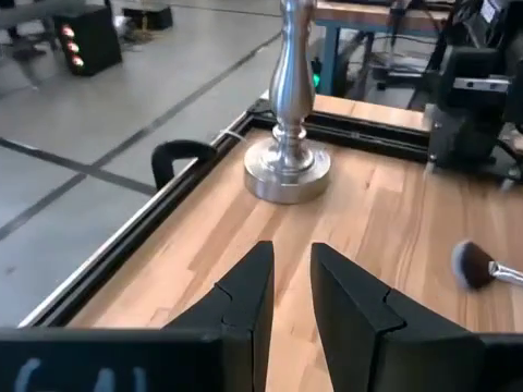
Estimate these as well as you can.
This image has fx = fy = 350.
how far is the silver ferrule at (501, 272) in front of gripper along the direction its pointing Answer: 0.238 m
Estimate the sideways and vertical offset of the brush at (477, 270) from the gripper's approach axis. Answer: 0.220 m right / 0.148 m down
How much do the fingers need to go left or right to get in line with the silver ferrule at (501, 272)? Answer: 0.247 m right
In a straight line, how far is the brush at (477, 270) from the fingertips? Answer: 0.356 m
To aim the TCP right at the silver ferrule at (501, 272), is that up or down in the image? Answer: Down
